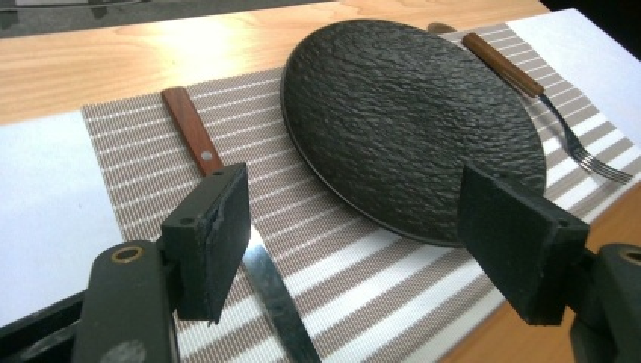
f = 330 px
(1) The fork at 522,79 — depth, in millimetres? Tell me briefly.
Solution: The camera is separated from the fork at 522,79 by 318 mm.
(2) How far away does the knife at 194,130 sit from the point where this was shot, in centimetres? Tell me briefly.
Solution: Relative to the camera, the knife at 194,130 sits at a depth of 20.5 cm.
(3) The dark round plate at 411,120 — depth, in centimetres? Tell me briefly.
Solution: From the viewpoint of this photo, the dark round plate at 411,120 is 25.8 cm away.
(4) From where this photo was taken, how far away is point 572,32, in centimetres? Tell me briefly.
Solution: The z-distance from the camera to point 572,32 is 43.1 cm.
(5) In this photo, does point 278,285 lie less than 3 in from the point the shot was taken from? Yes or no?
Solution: no
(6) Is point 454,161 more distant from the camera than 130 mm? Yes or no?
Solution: yes
